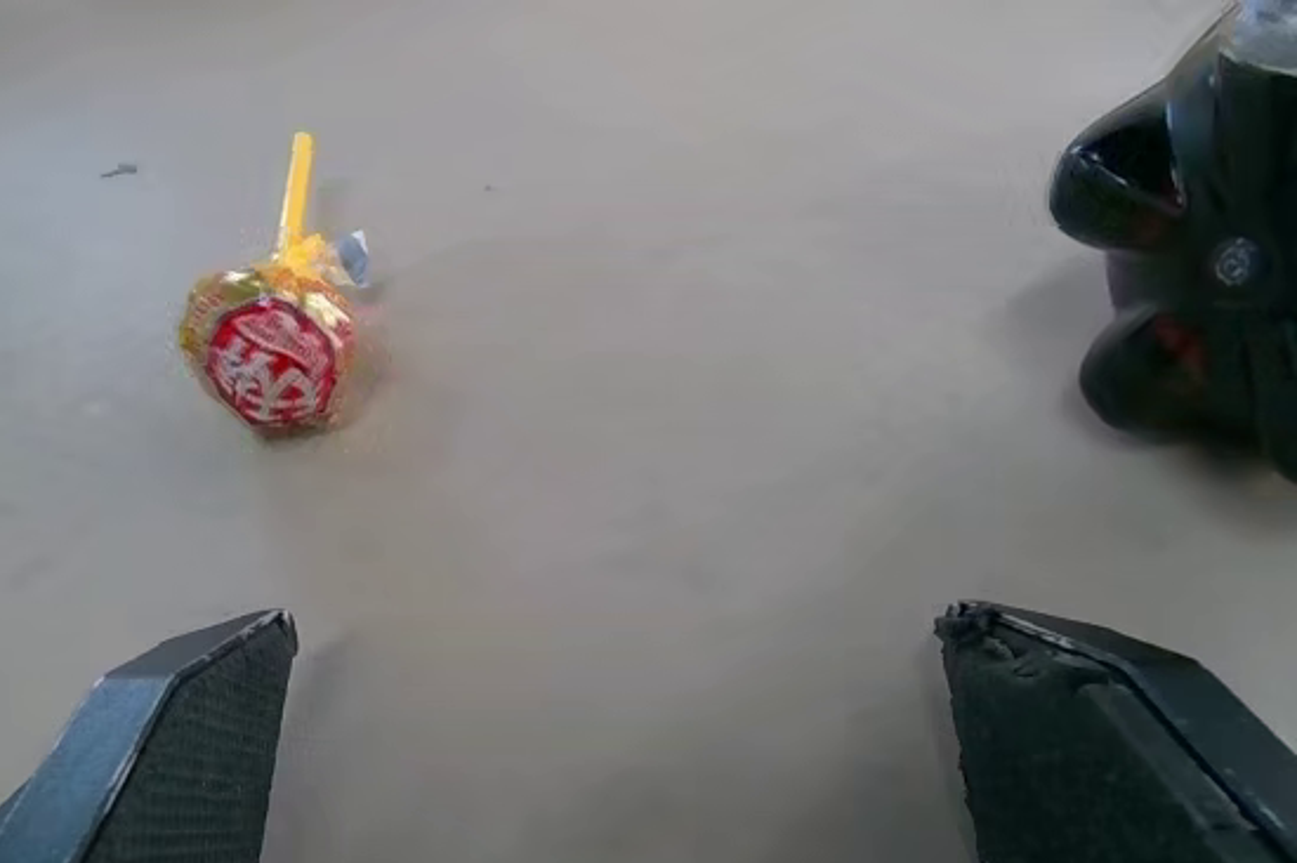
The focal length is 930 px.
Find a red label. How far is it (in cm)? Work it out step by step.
Pixel: (272, 364)
Edges: (225, 316), (324, 414)
Span in pixels = √((324 - 225)² + (414 - 316)²) = 139 px
Actual span ≈ 2.0 cm
Depth = focal length × actual span / span in pixels = 930 × 2.0 / 139 = 13.4 cm
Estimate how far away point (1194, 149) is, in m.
0.11
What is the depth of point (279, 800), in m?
0.10
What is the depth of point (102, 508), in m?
0.14
